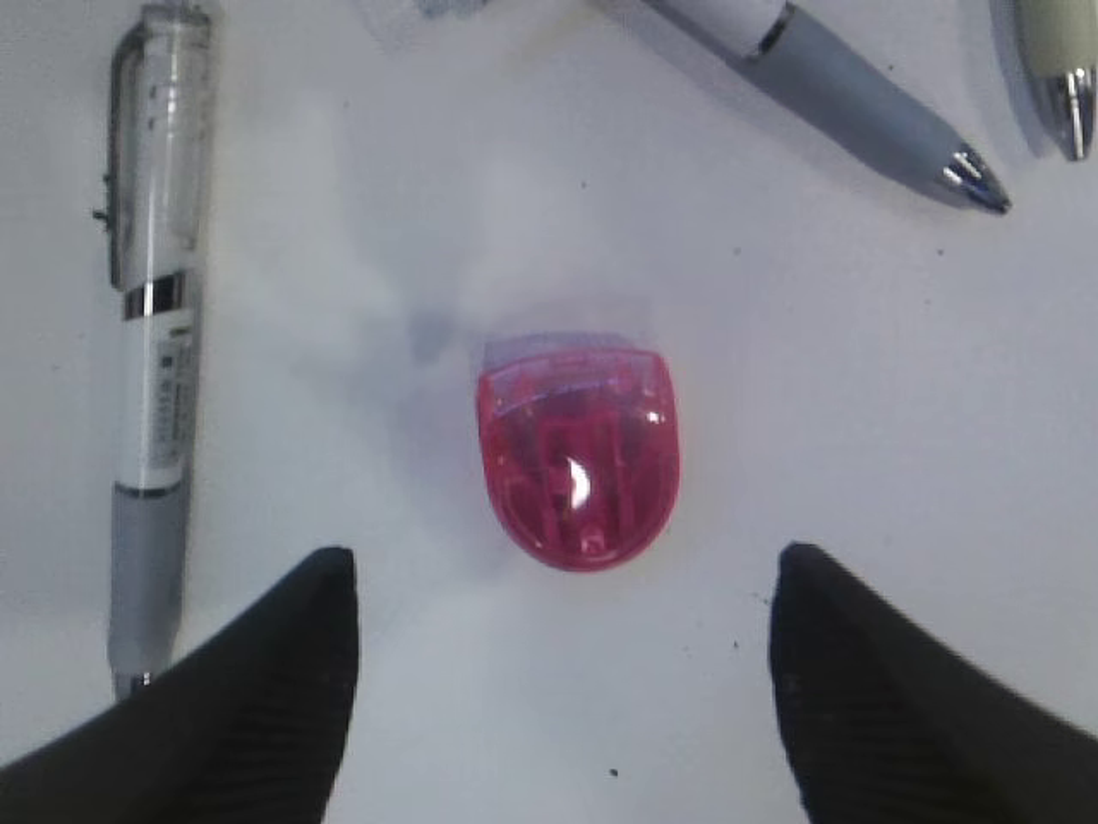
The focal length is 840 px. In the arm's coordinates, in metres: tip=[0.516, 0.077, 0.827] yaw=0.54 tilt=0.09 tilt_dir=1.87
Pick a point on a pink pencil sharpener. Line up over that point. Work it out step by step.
Pink pencil sharpener: at (579, 450)
Where the gripper would land: (559, 503)
Offset right in the picture ≈ 0.003 m
Offset up in the picture ≈ 0.010 m
Picture right, in the arm's axes = (cos(yaw), sin(yaw)) = (cos(0.54), sin(0.54)) = (0.858, 0.514)
Picture up, in the arm's axes = (-sin(yaw), cos(yaw)) = (-0.514, 0.858)
Move = offset right · picture right + offset up · picture up = 0.003 · (0.858, 0.514) + 0.010 · (-0.514, 0.858) = (-0.003, 0.010) m
New position = tip + move = (0.516, 0.077) + (-0.003, 0.010) = (0.513, 0.087) m
Distance to move = √((-0.003)² + 0.010²) = 0.010 m
Lined up before the move (within 0.02 m)? 0.010 < 0.02, so yes
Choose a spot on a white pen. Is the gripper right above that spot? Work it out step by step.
White pen: at (156, 344)
Where the gripper would land: (559, 503)
Offset right in the picture ≈ -0.072 m
Offset up in the picture ≈ 0.028 m
Picture right, in the arm's axes = (cos(yaw), sin(yaw)) = (cos(0.54), sin(0.54)) = (0.858, 0.514)
Picture up, in the arm's axes = (-sin(yaw), cos(yaw)) = (-0.514, 0.858)
Move = offset right · picture right + offset up · picture up = -0.072 · (0.858, 0.514) + 0.028 · (-0.514, 0.858) = (-0.076, -0.013) m
New position = tip + move = (0.516, 0.077) + (-0.076, -0.013) = (0.440, 0.064) m
Distance to move = √((-0.076)² + (-0.013)²) = 0.077 m
Lined up (within 0.02 m)? 0.077 ≥ 0.02, so no
